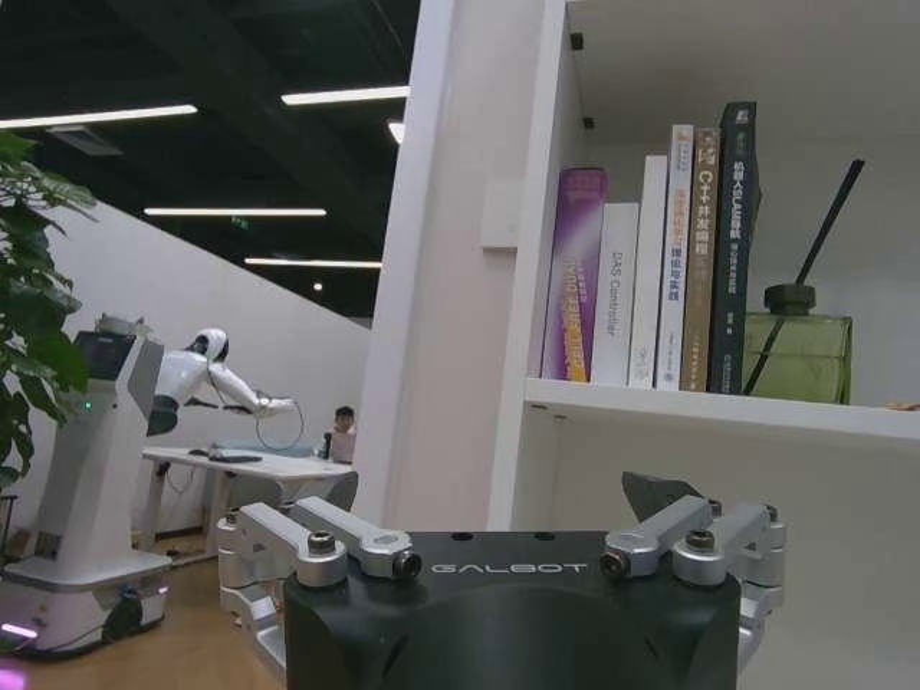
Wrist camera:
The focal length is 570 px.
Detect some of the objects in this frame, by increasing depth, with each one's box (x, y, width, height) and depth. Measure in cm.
1. black book: [709, 102, 51, 292]; 45.9 cm
2. white book: [628, 155, 39, 235]; 46.2 cm
3. brown book: [680, 128, 40, 264]; 46.5 cm
4. green glass bottle: [743, 285, 109, 119]; 47.8 cm
5. white book: [656, 125, 38, 266]; 47.8 cm
6. white book: [591, 203, 49, 184]; 48.0 cm
7. purple book: [542, 168, 66, 214]; 48.7 cm
8. black stick: [743, 160, 122, 235]; 51.1 cm
9. white robot: [0, 315, 296, 342]; 209.7 cm

